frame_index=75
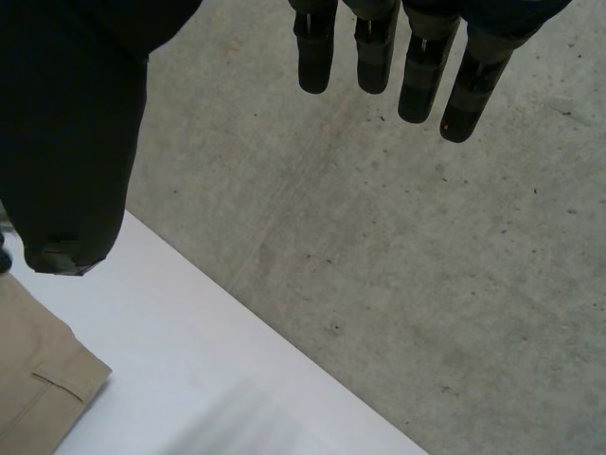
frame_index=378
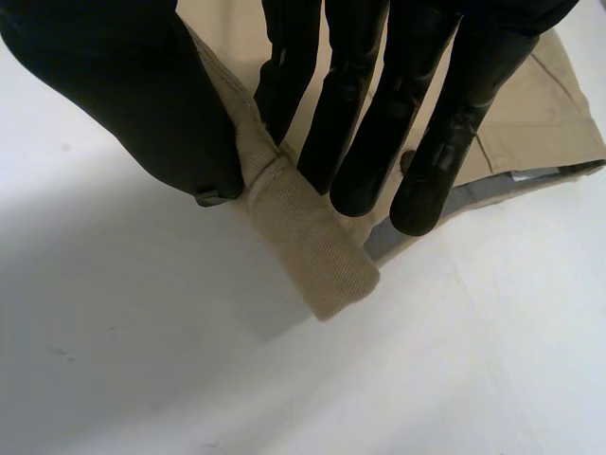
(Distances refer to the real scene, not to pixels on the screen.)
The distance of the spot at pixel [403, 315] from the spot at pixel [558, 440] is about 0.131 m.
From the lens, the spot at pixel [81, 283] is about 0.140 m away.
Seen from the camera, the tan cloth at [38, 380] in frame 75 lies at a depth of 0.325 m.
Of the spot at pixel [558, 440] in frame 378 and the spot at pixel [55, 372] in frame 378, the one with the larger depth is the spot at pixel [558, 440] in frame 378.
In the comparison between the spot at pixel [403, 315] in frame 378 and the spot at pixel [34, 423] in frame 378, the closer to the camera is the spot at pixel [34, 423] in frame 378.
